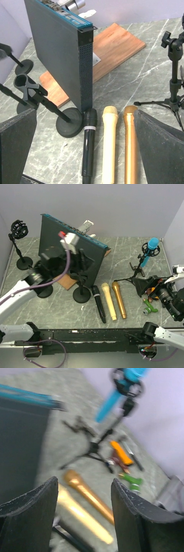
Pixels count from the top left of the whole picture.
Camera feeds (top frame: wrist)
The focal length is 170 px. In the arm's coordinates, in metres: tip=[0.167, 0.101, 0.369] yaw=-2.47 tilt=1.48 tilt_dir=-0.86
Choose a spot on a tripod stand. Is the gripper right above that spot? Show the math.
Tripod stand: pixel (175, 76)
Where the gripper would land: (143, 172)
Error right in the picture ≈ 0.112 m
Error up in the picture ≈ 0.145 m
Picture right, in the arm's axes = (cos(yaw), sin(yaw)) = (cos(-2.47), sin(-2.47)) = (-0.783, -0.622)
Picture up, in the arm's axes = (-sin(yaw), cos(yaw)) = (0.622, -0.783)
Move = error right × picture right + error up × picture up = 0.112 × (-0.783, -0.622) + 0.145 × (0.622, -0.783) = (0.002, -0.183) m
New position = tip + move = (0.167, 0.101) + (0.002, -0.183) = (0.169, -0.082) m
Distance to move = √(0.002² + (-0.183)²) = 0.183 m
Lined up (within 0.02 m)? 0.183 ≥ 0.02, so no
